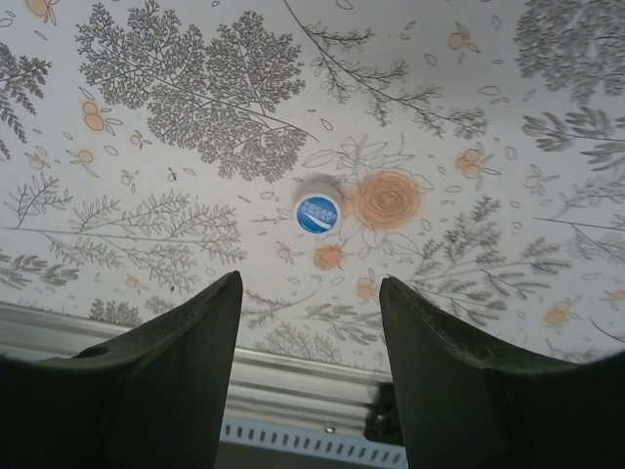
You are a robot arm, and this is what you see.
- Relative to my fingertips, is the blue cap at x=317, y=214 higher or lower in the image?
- Higher.
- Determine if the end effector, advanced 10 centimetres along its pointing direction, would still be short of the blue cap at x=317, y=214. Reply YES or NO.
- NO.
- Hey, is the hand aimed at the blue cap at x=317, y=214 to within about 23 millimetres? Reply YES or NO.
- NO.
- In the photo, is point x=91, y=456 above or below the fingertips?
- Below.
